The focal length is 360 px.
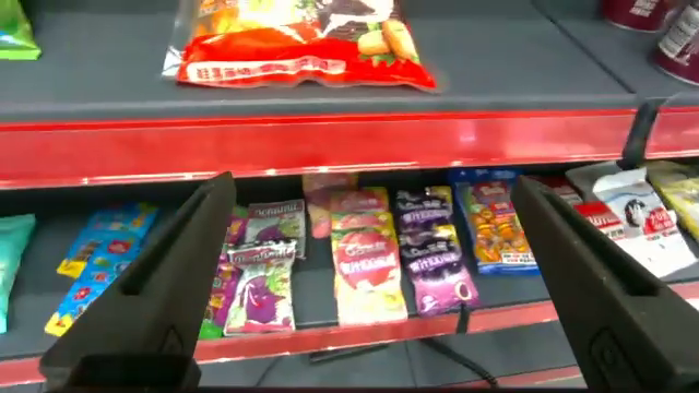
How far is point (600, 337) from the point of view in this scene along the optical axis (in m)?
0.083

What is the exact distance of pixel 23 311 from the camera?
54.6cm

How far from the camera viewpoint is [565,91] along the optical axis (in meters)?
0.274

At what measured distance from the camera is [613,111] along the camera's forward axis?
0.271m

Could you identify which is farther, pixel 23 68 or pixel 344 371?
pixel 344 371

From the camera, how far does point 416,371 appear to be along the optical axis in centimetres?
90.8

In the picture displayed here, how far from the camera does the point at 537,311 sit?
24.77 inches

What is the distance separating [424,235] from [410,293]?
0.380ft

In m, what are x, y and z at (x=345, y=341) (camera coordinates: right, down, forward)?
(-0.005, 0.219, 0.583)

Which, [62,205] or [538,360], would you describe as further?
[538,360]

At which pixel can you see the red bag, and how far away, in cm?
[300,49], 23.7 cm

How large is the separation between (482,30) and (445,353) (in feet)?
2.717

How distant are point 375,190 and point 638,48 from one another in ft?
1.503

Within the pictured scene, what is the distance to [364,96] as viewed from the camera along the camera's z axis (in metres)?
0.244

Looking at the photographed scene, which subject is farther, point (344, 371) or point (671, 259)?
point (344, 371)

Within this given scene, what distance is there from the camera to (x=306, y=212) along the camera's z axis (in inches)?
27.40

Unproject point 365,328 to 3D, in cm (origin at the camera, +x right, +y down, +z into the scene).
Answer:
(2.6, 19.6, 57.6)

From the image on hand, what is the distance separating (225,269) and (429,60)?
461 millimetres
